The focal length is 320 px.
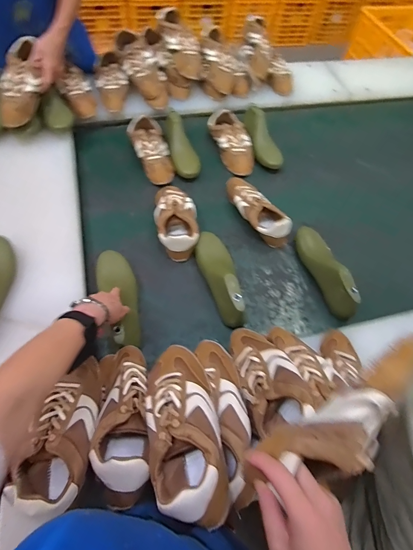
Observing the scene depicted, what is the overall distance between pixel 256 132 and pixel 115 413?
894 mm

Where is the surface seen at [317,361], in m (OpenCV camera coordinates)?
(0.193, 0.151, 0.551)

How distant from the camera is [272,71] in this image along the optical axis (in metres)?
1.145

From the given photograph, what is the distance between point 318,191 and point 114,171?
23.63 inches

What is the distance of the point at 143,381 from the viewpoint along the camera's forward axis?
1.725ft

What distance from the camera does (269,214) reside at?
2.779ft

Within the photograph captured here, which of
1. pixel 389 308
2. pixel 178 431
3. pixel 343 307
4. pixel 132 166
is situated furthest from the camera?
pixel 132 166

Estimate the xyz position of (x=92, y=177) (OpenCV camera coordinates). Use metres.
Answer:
(-0.320, -0.275, 0.891)

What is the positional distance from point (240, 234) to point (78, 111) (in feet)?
2.136

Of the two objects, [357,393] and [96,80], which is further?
[96,80]

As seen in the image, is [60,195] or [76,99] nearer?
[60,195]

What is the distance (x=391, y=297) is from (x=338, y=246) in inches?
7.70

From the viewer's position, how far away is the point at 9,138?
0.908 m

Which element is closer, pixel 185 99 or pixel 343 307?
pixel 343 307

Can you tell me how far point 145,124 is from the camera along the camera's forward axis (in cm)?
96.8

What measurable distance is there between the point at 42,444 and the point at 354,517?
530 mm

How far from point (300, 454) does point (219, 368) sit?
9.41 inches

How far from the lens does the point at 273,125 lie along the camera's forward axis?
3.528 feet

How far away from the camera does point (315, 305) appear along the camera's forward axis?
0.772 meters

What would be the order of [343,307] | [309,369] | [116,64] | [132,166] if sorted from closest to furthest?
1. [309,369]
2. [343,307]
3. [132,166]
4. [116,64]

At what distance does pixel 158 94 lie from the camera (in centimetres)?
103.7

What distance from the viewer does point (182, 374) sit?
485 mm

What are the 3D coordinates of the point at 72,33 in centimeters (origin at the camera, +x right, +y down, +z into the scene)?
(-42.5, -76.7, 100.4)
